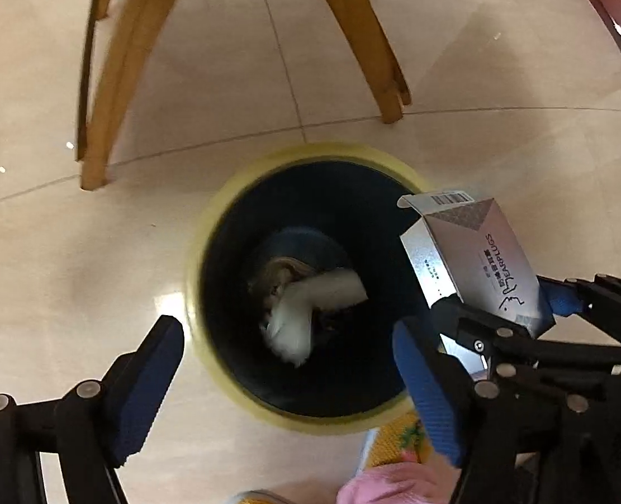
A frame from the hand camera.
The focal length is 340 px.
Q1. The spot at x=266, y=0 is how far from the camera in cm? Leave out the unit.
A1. 56.8

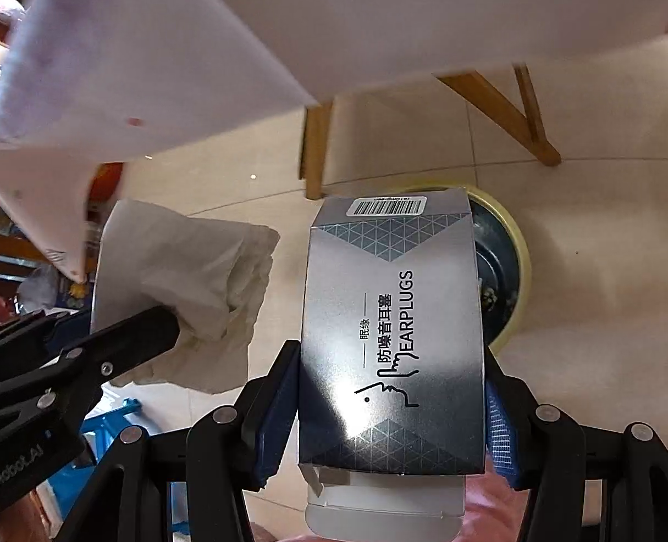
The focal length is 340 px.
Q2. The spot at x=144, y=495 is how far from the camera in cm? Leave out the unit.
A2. 5.3

